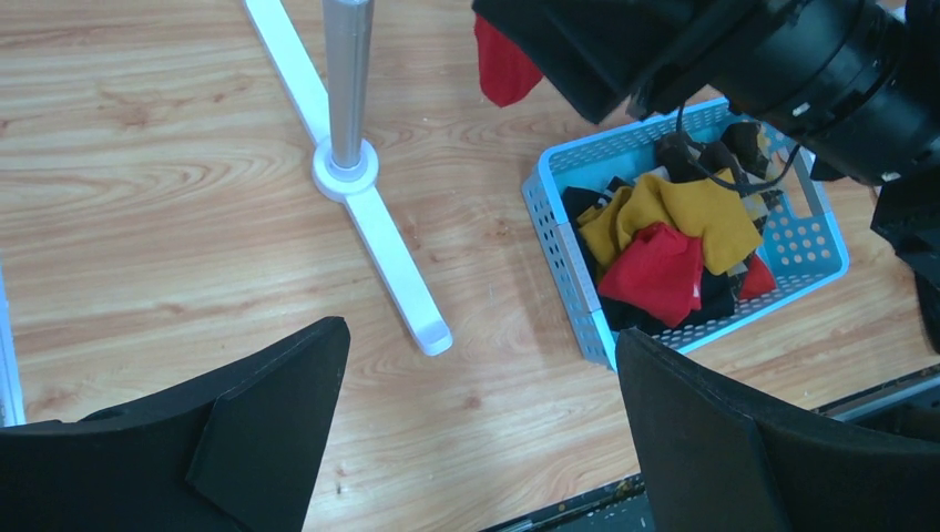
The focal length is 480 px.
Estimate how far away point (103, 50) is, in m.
0.406
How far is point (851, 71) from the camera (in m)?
0.182
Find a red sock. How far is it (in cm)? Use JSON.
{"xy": [651, 279], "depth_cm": 43.9}
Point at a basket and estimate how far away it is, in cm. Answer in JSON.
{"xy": [804, 254], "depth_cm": 51.1}
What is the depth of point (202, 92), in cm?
42.3
